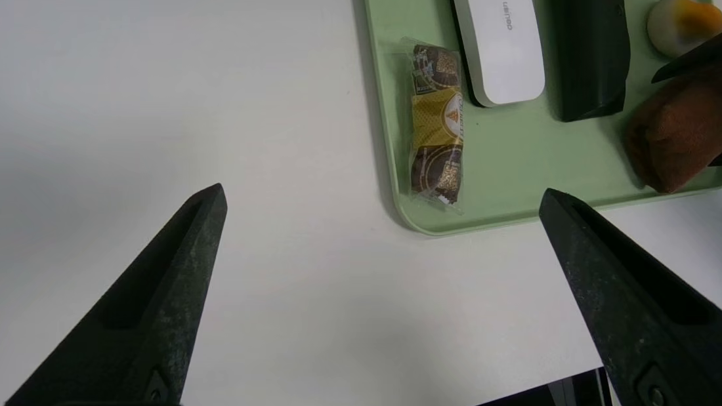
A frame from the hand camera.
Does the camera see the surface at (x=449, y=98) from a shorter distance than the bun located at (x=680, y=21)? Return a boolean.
true

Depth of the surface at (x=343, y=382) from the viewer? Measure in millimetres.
305 millimetres

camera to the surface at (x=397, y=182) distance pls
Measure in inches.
12.6 inches

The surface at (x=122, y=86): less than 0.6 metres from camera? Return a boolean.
true

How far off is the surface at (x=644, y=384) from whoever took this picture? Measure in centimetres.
8.3 centimetres

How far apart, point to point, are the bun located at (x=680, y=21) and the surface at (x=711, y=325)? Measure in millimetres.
440 millimetres

